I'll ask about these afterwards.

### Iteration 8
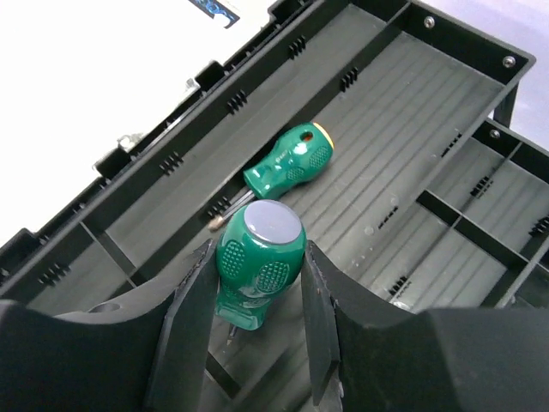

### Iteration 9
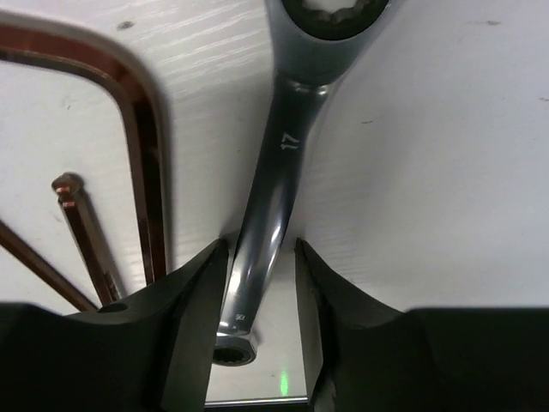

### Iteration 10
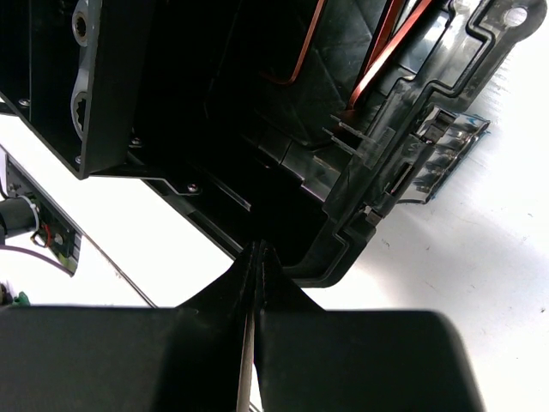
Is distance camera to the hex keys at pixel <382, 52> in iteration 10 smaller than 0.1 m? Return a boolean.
False

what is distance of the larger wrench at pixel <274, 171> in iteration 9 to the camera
0.114 m

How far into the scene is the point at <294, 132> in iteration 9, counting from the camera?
0.104 m

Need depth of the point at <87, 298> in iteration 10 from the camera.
0.592 m

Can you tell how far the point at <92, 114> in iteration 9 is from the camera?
0.106 m

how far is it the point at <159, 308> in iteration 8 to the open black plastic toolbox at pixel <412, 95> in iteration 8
0.237 m

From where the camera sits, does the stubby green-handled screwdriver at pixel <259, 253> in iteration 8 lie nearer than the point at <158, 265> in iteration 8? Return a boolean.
True

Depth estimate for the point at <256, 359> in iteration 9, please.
0.236 m

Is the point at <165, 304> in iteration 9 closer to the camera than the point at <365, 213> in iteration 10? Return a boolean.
True

